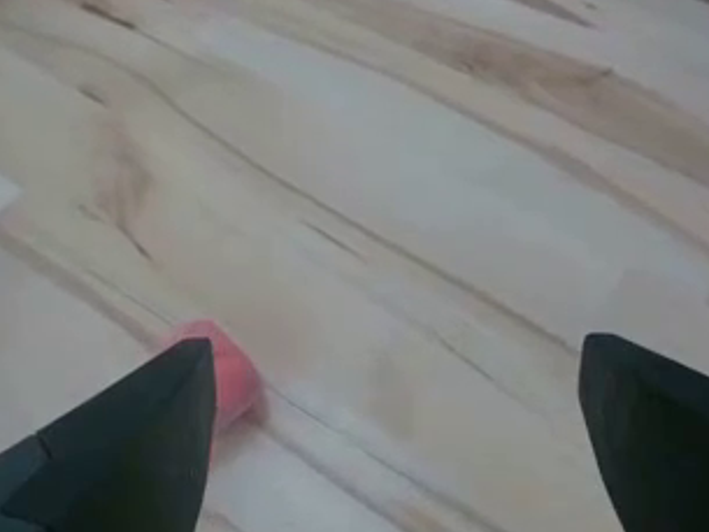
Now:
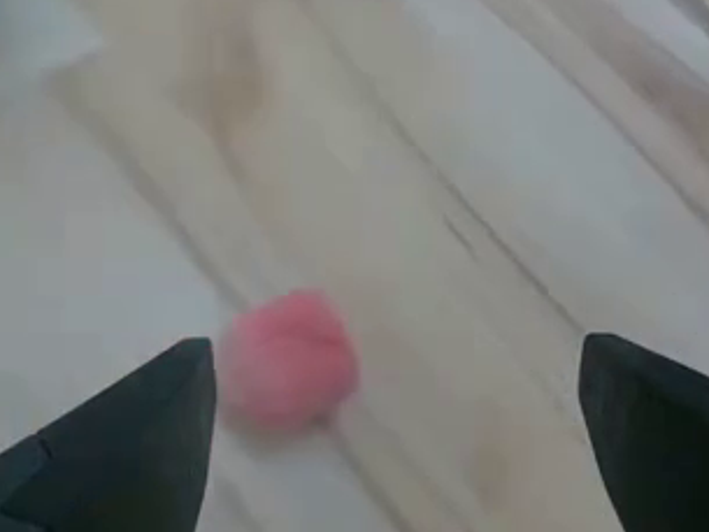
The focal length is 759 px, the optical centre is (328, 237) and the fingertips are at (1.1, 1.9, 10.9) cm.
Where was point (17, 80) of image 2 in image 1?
out of view
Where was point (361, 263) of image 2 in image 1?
[260, 289]
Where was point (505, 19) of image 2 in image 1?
[337, 54]
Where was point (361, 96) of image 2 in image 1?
[231, 159]
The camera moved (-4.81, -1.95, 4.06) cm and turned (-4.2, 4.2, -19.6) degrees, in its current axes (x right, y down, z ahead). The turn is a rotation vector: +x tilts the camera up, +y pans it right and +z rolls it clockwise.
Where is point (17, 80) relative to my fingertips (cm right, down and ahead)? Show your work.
Match in image 1: out of view, so can't triangulate
Estimated depth ≈ 19.7 cm
Right of the camera = (x - centre x) × depth / focal length = (17 - 328) × 19.7 / 759 = -8.1 cm
Down from the camera = (y - centre y) × depth / focal length = (80 - 237) × 19.7 / 759 = -4.1 cm
Offset = (right, down, depth) - fingertips = (-8.1, -4.1, 19.7) - (1.1, 1.9, 10.9) = (-9.2, -6.0, 8.8) cm
Would the fingertips close on that exact spot? no
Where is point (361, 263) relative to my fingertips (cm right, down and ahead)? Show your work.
Match in image 1: (260, 289)
Lens distortion: small
Corrected for the turn = (260, 289) rotated by (4.2, -4.2, 19.6) degrees = (200, 199)
Parallax in x = 200 - 361 = -161 px
Pixels from centre = 200 - 328 = -128 px
Depth = (focal length × move right - pixels from centre × move ahead) / parallax = (759 × (-4.81) - (-128) × 4.06) / (-161) = (-3650.79 - (-519.68)) / (-161) = -3131.11 / (-161) = 19.4 cm
Right of the camera = (x - centre x) × depth / focal length = (361 - 328) × 19.4 / 759 = 0.8 cm
Down from the camera = (y - centre y) × depth / focal length = (263 - 237) × 19.4 / 759 = 0.7 cm
Offset = (right, down, depth) - fingertips = (0.8, 0.7, 19.4) - (1.1, 1.9, 10.9) = (-0.3, -1.2, 8.5) cm
Would the fingertips close on that exact spot? no
